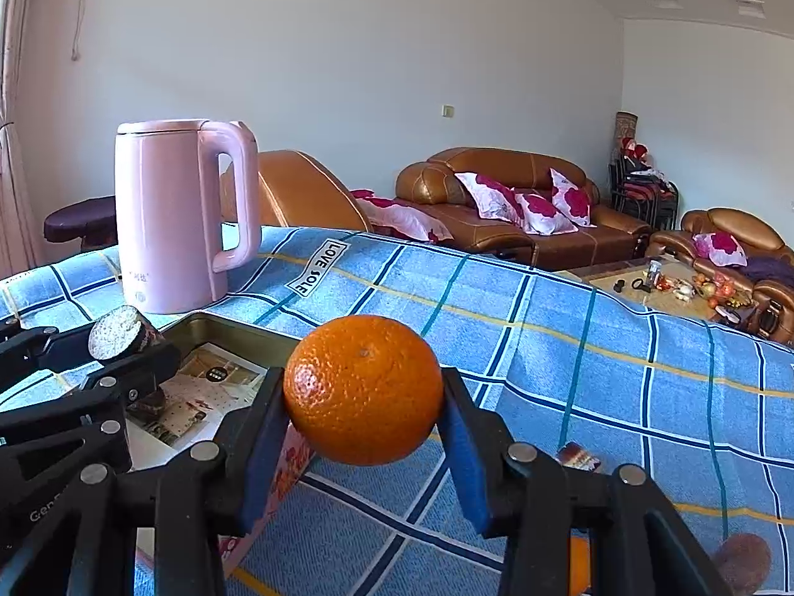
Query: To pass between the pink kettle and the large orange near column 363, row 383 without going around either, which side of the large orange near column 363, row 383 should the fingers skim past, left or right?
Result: left
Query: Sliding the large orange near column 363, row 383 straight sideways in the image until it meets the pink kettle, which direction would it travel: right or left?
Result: left
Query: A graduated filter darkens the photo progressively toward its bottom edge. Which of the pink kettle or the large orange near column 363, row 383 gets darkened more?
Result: the large orange
